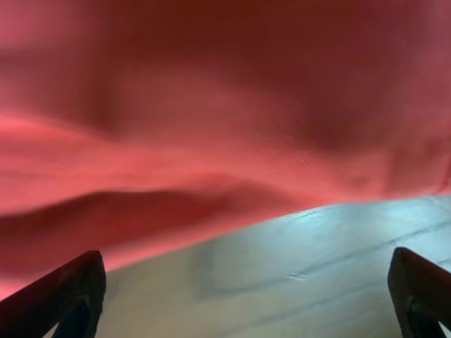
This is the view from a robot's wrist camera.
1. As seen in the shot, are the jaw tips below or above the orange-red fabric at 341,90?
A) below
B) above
A) below
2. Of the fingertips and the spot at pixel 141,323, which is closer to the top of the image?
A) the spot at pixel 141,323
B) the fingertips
B) the fingertips
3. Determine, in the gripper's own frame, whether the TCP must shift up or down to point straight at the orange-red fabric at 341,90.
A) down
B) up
B) up
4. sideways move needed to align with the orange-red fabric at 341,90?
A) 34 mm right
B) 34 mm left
A) 34 mm right
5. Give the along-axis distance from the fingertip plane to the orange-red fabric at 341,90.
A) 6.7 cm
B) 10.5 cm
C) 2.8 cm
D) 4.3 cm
D) 4.3 cm
